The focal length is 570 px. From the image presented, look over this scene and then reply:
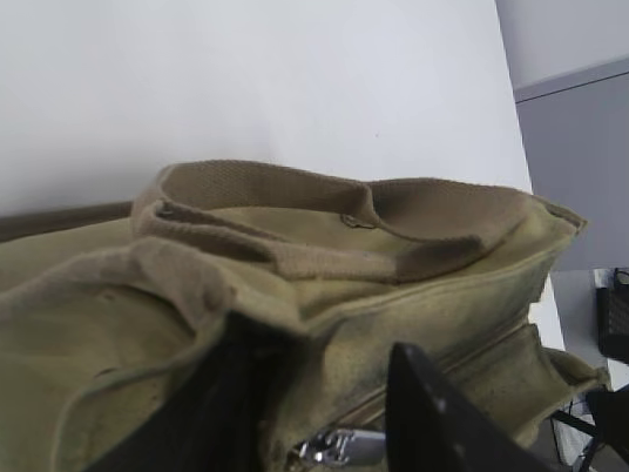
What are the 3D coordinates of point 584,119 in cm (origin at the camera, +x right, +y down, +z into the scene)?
(51.5, -22.2, 111.0)

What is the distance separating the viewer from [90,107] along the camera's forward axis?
0.853ft

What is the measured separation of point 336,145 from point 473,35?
0.233 meters

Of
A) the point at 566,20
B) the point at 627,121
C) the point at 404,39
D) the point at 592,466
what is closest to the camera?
the point at 404,39

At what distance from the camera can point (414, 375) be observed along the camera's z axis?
0.101 meters

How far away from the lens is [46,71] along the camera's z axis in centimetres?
24.6

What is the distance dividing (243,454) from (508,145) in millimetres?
518

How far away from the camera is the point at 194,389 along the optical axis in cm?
9.5

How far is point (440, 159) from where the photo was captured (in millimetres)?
480

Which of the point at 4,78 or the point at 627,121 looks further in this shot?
the point at 627,121

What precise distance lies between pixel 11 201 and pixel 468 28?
42.6 centimetres

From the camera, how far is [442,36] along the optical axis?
1.610 feet

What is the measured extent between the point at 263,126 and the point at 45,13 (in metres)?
0.126

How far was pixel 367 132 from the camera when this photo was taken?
0.407m

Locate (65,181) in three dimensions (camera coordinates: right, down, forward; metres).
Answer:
(-0.108, -0.024, 0.251)

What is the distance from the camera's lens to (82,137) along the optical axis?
257 mm

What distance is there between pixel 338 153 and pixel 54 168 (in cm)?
18.7

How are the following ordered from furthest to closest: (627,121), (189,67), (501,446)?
1. (627,121)
2. (189,67)
3. (501,446)

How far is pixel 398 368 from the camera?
4.34 inches

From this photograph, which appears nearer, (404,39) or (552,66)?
(404,39)

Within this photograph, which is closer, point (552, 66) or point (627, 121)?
point (552, 66)

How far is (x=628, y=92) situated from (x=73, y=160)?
106.7 cm

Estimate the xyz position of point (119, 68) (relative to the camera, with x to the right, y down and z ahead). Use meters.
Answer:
(-0.092, -0.078, 0.270)
